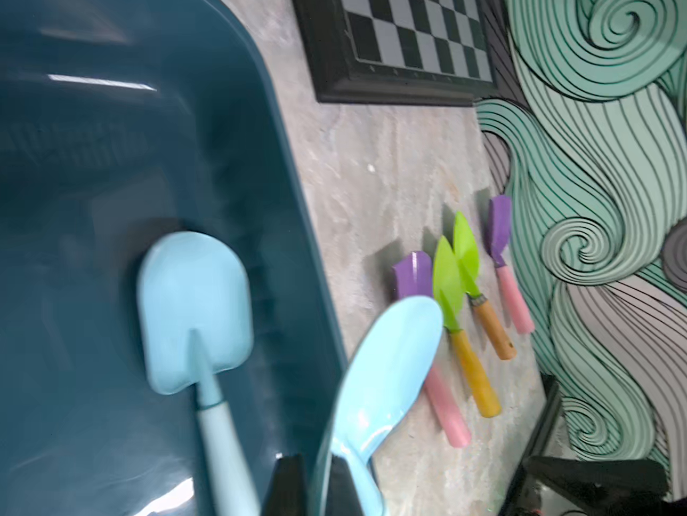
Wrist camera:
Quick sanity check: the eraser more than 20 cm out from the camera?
Not in view

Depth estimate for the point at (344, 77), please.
31.2 cm

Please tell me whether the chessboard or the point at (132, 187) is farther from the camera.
The chessboard

